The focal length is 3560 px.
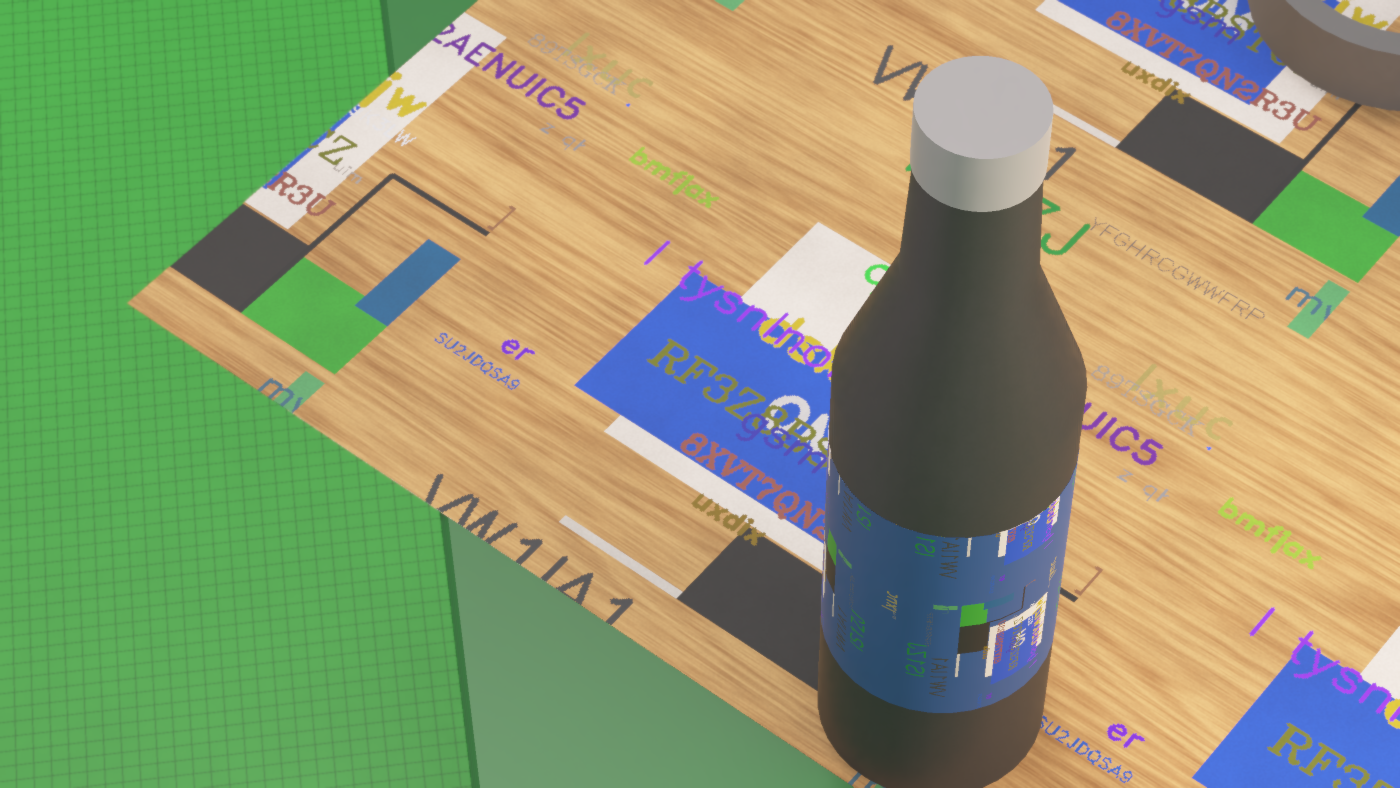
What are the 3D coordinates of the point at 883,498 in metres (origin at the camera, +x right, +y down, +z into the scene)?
(0.043, 0.024, 0.831)

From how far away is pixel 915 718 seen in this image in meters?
0.896

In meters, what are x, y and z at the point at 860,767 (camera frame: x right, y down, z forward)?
(0.042, 0.097, 0.926)

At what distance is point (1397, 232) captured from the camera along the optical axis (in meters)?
1.043

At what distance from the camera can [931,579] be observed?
0.848m

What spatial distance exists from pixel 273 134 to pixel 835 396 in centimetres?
108.8

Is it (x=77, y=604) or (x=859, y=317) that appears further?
(x=77, y=604)

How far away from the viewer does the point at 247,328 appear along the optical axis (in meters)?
1.021

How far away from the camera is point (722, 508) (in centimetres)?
98.1

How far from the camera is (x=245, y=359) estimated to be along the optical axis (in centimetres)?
101.4

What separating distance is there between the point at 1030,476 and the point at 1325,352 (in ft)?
0.724

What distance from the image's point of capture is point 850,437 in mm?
827

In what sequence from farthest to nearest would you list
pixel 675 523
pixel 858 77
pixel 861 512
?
pixel 858 77 → pixel 675 523 → pixel 861 512

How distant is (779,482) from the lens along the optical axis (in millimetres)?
987

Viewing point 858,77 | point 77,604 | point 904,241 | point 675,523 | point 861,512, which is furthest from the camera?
point 77,604

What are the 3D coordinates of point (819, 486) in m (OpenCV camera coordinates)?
(0.033, 0.026, 0.986)

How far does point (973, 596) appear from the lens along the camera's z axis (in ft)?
2.798

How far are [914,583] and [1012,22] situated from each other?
296mm

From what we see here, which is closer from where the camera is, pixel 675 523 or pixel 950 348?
pixel 950 348

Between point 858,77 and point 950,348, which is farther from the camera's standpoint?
point 858,77

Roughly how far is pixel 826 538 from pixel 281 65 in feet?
3.557

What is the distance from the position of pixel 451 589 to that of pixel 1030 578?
18.3cm

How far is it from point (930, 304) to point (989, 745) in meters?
0.162
